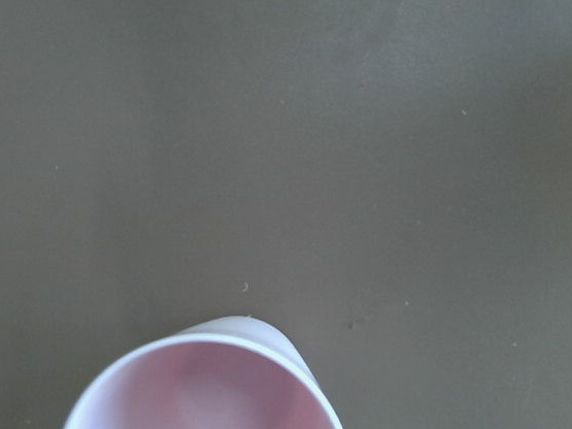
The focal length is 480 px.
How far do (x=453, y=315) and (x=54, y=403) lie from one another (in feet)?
0.577

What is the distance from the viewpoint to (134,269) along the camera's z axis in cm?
20.5

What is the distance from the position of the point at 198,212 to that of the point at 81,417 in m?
0.099

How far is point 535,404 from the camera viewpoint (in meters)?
0.200

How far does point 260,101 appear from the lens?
0.678 feet

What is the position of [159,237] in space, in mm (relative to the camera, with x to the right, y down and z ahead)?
(-55, 10, 206)

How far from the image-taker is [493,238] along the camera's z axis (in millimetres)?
203

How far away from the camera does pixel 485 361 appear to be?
0.201 m

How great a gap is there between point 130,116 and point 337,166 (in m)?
0.093

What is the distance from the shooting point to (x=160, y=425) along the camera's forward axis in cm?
18.2

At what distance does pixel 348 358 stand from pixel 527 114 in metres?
0.128

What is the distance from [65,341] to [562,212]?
219 millimetres

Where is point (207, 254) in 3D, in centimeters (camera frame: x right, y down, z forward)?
(-3.4, 1.7, 20.5)

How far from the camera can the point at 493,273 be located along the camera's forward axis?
0.203 metres

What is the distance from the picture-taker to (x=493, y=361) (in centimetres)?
20.1

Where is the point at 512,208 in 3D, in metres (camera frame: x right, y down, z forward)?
(0.095, -0.002, 0.203)

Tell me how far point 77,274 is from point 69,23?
0.112m

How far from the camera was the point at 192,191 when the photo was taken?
0.206 metres
